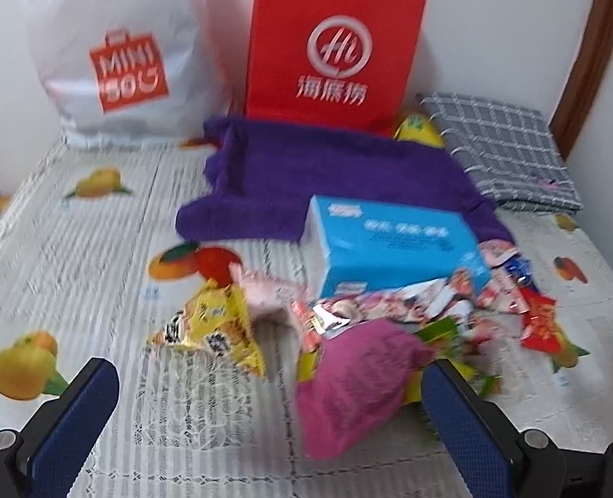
| the surface at (68,294) distance from the surface at (3,191) | 0.572m |
| the surface at (173,342) distance from the surface at (571,284) | 0.485m |
| the surface at (202,72) distance from the surface at (293,95) | 0.128m |
